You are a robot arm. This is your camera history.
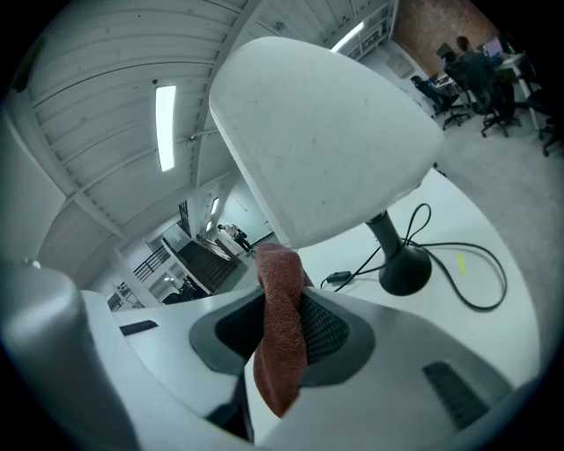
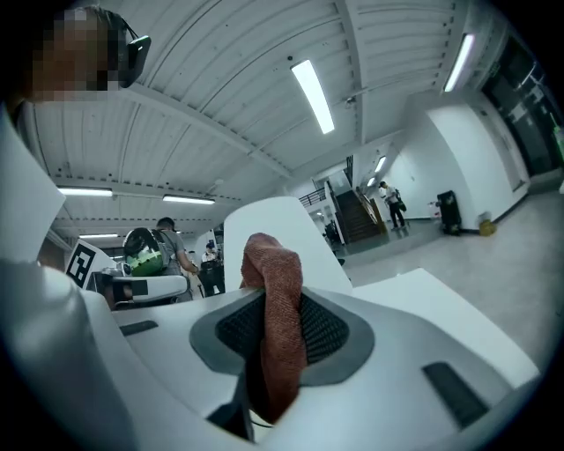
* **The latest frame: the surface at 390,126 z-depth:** 7.4 ft
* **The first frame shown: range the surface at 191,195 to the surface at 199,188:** 0.9 ft
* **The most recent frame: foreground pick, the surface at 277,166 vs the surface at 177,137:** the surface at 177,137
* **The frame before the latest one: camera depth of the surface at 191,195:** 9.6 ft
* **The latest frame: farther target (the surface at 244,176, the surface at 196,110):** the surface at 244,176
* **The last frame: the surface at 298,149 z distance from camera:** 9.0 ft
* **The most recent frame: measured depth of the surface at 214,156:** 7.1 ft
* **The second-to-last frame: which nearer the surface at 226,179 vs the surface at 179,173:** the surface at 179,173
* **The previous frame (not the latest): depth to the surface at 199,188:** 10.0 ft
